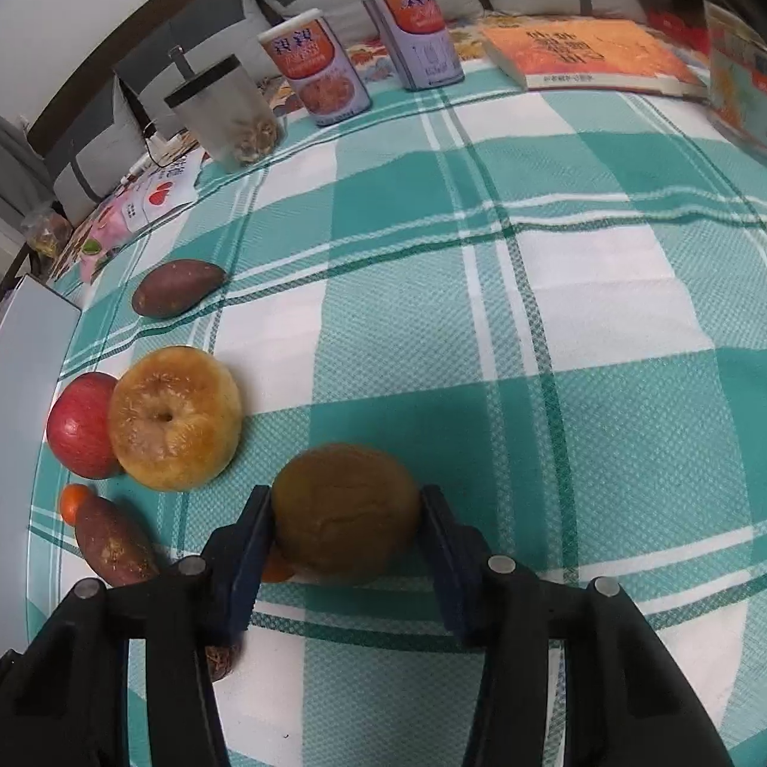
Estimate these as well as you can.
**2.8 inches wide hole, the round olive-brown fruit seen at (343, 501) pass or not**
yes

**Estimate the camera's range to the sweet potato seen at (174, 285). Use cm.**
22

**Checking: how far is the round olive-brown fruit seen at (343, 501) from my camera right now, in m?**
0.10

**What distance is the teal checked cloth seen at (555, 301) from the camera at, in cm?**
13

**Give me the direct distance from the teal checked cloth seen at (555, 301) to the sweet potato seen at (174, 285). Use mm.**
223

